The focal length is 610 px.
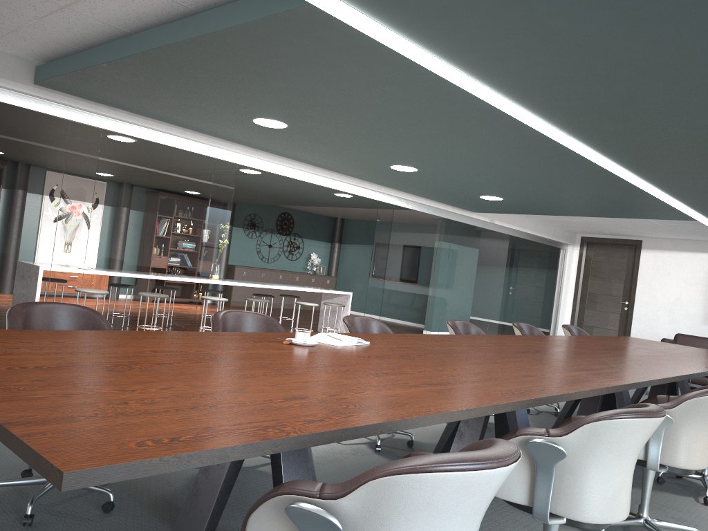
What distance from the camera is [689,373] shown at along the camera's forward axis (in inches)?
143

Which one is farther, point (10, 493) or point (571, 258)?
point (571, 258)

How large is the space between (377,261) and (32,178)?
3851 millimetres

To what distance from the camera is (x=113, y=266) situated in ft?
15.8

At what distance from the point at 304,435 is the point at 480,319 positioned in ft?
26.0

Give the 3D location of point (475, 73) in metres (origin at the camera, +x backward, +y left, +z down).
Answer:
(-2.83, -0.56, -0.89)

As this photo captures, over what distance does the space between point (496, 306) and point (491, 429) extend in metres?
4.82

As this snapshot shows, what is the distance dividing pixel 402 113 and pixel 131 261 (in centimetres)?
257

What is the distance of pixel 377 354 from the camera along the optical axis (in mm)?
2704

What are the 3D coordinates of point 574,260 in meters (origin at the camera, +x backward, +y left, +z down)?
(-10.95, -3.95, -0.09)

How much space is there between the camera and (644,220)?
813 cm

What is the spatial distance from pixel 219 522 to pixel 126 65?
246cm

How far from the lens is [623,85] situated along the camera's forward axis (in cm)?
274

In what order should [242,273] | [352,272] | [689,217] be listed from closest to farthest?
[689,217], [242,273], [352,272]

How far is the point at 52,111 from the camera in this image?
14.3 ft

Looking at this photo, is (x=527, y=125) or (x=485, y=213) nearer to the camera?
(x=527, y=125)

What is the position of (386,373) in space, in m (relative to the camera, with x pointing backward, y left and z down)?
(-2.24, -0.12, 0.39)

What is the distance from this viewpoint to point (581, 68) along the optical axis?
2.60 meters

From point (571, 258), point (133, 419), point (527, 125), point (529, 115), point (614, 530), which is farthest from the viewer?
point (571, 258)

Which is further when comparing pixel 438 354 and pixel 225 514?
pixel 438 354

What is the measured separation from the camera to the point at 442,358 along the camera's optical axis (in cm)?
285

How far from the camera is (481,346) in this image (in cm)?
366

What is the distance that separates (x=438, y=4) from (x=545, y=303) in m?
8.98
